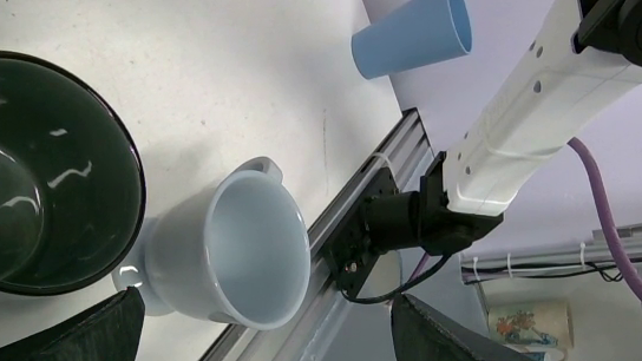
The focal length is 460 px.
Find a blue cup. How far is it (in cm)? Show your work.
Position in the image: (428, 31)
Edge pixels: (351, 45), (467, 14)
Span in the image = √((467 - 351)² + (45 - 14)²) = 120 px
Actual span ≈ 14.3 cm
Distance = focal length · actual span / span in the image = 460 · 14.3 / 120 = 54.8 cm
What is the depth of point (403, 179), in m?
0.66
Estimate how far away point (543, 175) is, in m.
0.70
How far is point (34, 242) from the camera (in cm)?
24.0
